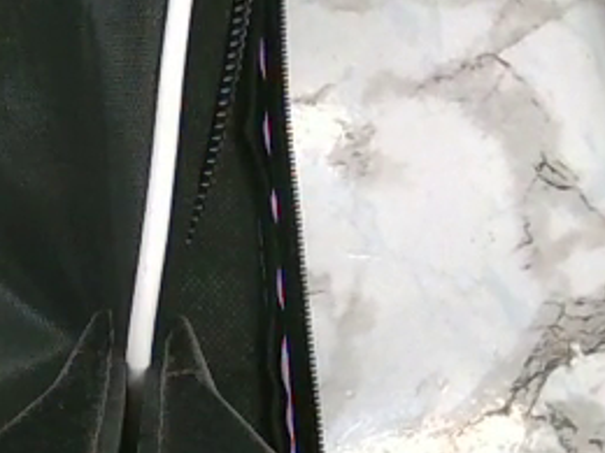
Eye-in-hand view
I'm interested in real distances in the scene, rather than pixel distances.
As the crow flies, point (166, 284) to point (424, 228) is 14.9 cm.
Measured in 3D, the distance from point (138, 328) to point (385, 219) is 14.3 cm.
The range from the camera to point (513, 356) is 26.1 cm.
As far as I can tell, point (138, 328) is 11.7 cm from the camera.
